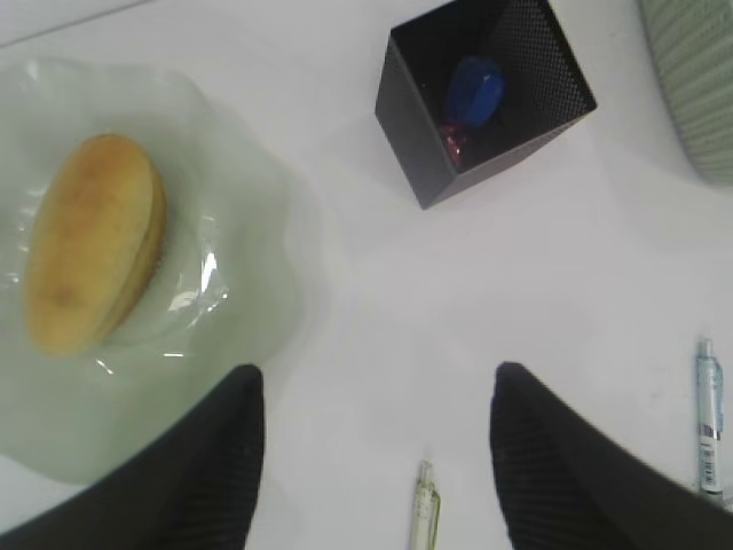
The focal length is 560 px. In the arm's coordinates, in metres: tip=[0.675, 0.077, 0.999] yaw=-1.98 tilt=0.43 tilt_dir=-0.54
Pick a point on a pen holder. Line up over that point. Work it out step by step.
Pen holder: at (548, 96)
Spot straight below the gripper: (349, 330)
Gap right in the image ~ 0.094 m
Gap up in the image ~ 0.122 m
Image right, in the arm's axes = (cos(yaw), sin(yaw)) = (cos(-1.98), sin(-1.98)) = (-0.398, -0.917)
Image up, in the arm's axes = (-sin(yaw), cos(yaw)) = (0.917, -0.398)
Move = gap right * image right + gap up * image up = 0.094 * (-0.398, -0.917) + 0.122 * (0.917, -0.398) = (0.074, -0.135) m
Target = tip + move = (0.675, 0.077) + (0.074, -0.135) = (0.749, -0.058) m
Distance to move = sqrt(0.074**2 + (-0.135)**2) = 0.154 m
Lined up already (within 0.02 m)? 0.154 >= 0.02, so no
